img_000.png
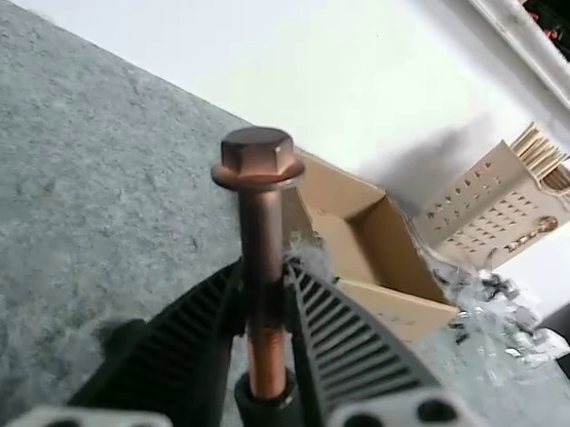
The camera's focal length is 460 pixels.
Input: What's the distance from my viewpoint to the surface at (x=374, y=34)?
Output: 50.3cm.
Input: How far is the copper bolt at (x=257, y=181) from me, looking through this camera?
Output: 10.6cm.
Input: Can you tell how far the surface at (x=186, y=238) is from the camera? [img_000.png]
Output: 31.2cm.
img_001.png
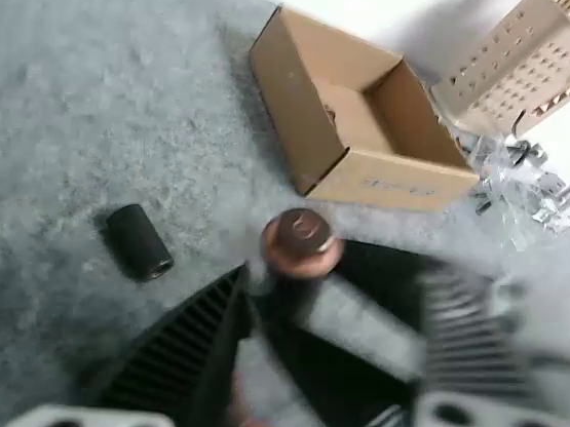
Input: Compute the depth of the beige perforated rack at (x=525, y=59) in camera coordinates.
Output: 54.7cm.
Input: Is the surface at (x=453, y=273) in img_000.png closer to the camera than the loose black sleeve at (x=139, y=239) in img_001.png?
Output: No.
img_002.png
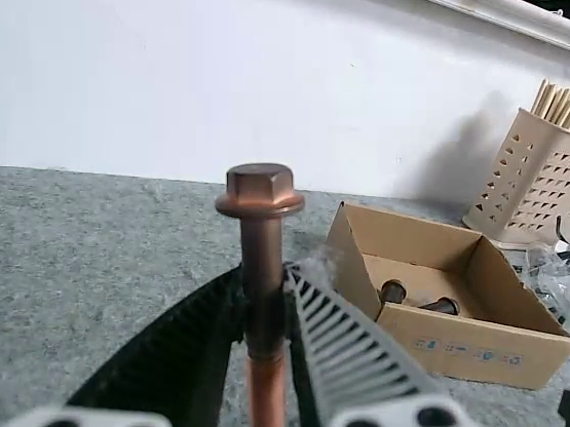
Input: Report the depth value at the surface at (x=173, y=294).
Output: 32.7cm.
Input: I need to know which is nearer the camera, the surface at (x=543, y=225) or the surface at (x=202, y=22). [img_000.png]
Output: The surface at (x=202, y=22).
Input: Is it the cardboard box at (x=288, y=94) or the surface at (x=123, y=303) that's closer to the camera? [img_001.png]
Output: The surface at (x=123, y=303).
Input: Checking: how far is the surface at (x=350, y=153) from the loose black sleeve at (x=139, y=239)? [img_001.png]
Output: 13.6cm.
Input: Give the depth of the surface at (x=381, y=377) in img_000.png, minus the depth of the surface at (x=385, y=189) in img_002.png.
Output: -54.5cm.
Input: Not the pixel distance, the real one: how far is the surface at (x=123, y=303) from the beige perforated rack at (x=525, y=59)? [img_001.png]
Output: 54.2cm.
